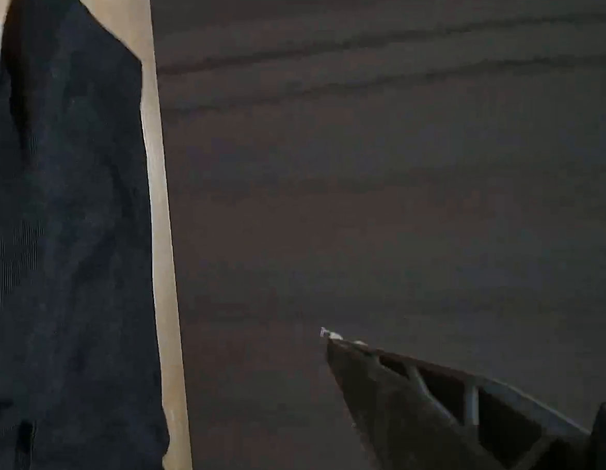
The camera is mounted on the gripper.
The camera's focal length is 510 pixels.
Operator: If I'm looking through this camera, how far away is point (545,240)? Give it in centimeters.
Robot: About 103.5 cm.
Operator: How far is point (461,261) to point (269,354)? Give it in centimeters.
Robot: About 43.3 cm, straight-line.
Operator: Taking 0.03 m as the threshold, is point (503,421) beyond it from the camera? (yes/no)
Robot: yes
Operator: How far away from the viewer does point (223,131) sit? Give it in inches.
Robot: Around 41.3 in.
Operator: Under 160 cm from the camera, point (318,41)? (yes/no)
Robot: yes
